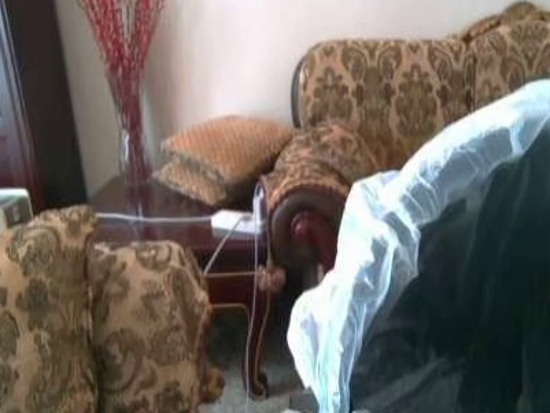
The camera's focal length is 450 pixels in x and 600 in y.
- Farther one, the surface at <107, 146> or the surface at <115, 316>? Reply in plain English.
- The surface at <107, 146> is farther.
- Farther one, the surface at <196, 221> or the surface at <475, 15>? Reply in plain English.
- The surface at <475, 15> is farther.
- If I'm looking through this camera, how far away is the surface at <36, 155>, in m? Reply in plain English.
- Maybe 1.94 metres.
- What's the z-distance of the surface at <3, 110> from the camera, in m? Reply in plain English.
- The camera is 1.87 metres from the surface at <3, 110>.
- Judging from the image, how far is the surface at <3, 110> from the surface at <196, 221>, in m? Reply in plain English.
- They're about 0.91 metres apart.
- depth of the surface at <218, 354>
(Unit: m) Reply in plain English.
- Close to 1.86 metres.
